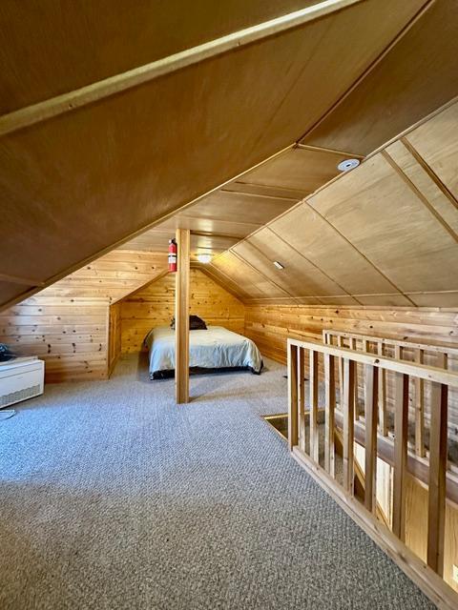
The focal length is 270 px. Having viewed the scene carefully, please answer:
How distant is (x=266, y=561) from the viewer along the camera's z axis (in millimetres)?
1124

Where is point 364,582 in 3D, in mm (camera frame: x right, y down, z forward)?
(524, 1071, 1041)

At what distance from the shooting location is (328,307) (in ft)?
11.6

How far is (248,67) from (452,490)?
8.78 ft

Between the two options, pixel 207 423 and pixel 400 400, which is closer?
pixel 400 400

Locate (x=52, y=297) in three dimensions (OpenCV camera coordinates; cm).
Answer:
(-229, -9, 350)

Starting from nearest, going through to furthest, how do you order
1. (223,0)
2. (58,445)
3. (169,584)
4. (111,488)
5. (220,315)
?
(223,0), (169,584), (111,488), (58,445), (220,315)

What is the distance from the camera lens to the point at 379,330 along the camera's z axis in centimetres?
280

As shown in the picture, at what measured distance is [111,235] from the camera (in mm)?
1392

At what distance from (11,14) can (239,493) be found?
1875mm

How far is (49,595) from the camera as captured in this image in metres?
0.99

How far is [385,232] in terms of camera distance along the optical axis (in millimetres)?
1949

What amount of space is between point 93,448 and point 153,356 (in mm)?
1772

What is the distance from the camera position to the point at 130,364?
466 cm

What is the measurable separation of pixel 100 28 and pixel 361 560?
1.81m

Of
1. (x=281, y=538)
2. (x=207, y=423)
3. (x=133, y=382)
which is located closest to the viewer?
(x=281, y=538)

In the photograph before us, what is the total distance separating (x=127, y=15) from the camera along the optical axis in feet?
1.38

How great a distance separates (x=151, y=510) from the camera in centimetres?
140

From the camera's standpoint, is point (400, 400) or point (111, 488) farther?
point (111, 488)

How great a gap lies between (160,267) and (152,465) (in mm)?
2754

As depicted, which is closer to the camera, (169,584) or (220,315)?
(169,584)

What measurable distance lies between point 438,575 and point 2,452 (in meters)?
2.56

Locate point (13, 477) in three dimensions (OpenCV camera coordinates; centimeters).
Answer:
(-131, 105, 165)
